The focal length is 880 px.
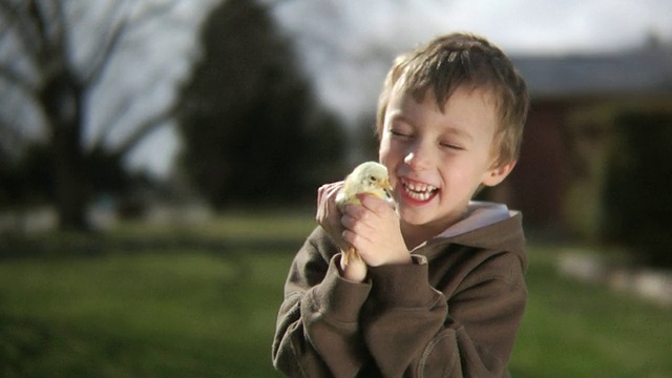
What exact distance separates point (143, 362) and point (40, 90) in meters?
4.70

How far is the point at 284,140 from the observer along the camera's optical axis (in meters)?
11.8

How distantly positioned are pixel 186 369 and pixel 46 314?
1.99 m

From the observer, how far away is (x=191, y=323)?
6602 millimetres

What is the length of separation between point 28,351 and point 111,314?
237 cm

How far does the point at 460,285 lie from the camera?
62.9 inches

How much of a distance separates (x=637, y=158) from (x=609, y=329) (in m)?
2.74

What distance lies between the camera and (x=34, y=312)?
6.68 m

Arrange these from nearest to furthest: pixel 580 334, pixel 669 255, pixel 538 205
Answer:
pixel 580 334 < pixel 669 255 < pixel 538 205

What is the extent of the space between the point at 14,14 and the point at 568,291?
5.55 m

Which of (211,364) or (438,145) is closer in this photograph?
(438,145)

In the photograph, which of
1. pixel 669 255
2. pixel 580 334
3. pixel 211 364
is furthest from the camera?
pixel 669 255

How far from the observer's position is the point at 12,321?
4855mm

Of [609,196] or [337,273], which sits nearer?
[337,273]

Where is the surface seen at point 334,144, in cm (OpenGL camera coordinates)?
(-2, 54, -1071)

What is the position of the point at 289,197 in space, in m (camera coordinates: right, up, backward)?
(-0.63, -0.12, -11.98)

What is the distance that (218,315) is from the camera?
6.90m

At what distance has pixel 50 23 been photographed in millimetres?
8172

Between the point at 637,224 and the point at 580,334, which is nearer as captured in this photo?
the point at 580,334

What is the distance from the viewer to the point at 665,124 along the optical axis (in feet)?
27.7

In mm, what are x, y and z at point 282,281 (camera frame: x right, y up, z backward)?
(-502, -880, -8367)

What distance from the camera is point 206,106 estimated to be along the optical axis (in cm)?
1030

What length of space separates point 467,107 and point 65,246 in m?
8.78
